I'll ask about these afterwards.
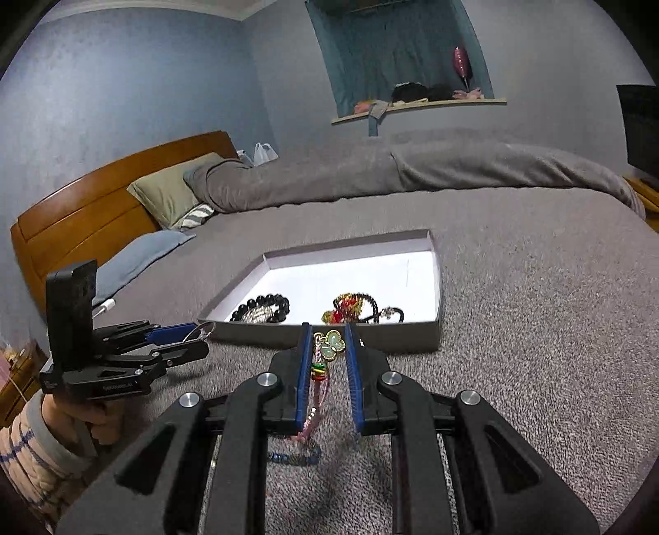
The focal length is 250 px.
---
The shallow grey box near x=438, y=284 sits 9.6 inches from the camera.
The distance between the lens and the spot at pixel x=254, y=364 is 9.7 inches.
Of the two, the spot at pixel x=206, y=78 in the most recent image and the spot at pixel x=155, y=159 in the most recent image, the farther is the spot at pixel x=206, y=78 in the most recent image.
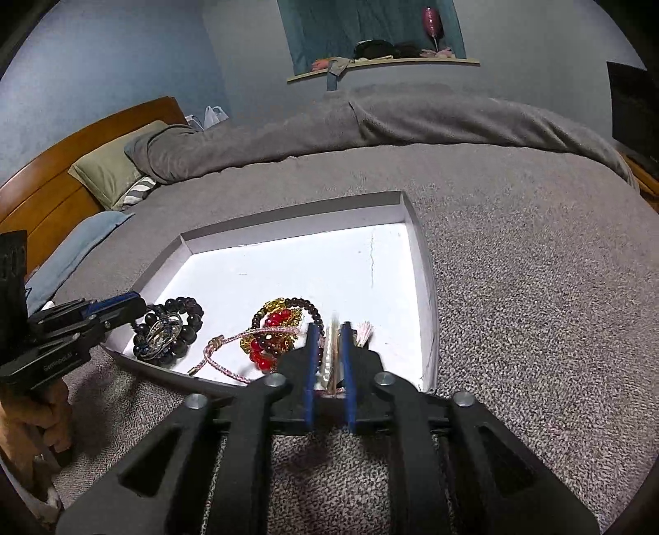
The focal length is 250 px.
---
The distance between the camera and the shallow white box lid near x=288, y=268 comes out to 9.3 inches.
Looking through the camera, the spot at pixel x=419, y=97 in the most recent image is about 19.1 inches away.
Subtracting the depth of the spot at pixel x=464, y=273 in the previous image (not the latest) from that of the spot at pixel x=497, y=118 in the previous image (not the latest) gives 46.6 inches.
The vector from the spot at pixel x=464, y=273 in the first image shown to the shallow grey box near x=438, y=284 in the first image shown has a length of 2.7 inches.
